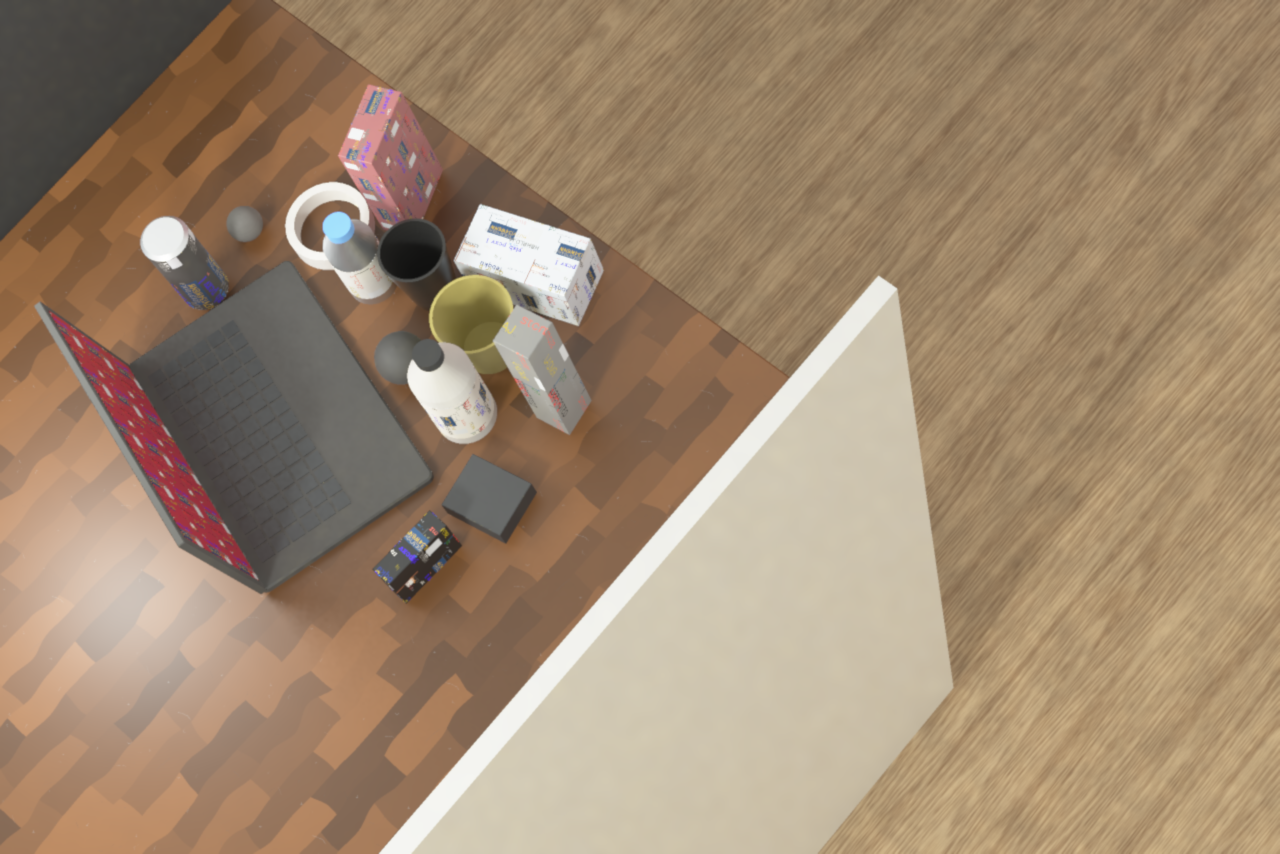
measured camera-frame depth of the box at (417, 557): 222 centimetres
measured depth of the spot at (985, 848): 299 centimetres
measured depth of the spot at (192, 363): 240 centimetres
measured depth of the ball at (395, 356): 231 centimetres
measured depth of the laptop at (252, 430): 235 centimetres
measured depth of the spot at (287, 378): 237 centimetres
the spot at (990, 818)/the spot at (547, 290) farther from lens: the spot at (990, 818)
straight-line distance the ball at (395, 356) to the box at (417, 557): 23 centimetres
